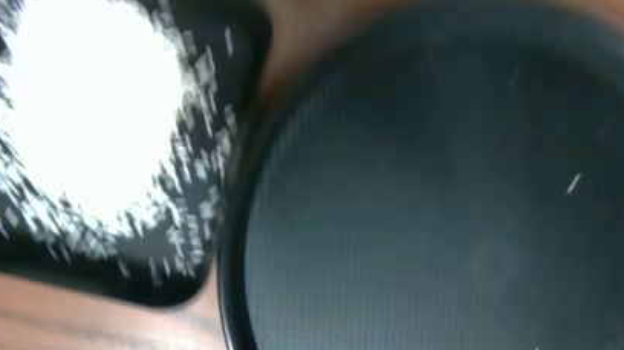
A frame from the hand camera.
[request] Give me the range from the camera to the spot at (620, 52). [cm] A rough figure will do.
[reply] 35 cm.
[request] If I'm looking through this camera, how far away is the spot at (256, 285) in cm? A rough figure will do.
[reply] 31 cm.
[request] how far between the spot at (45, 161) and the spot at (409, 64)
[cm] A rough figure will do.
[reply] 24 cm.
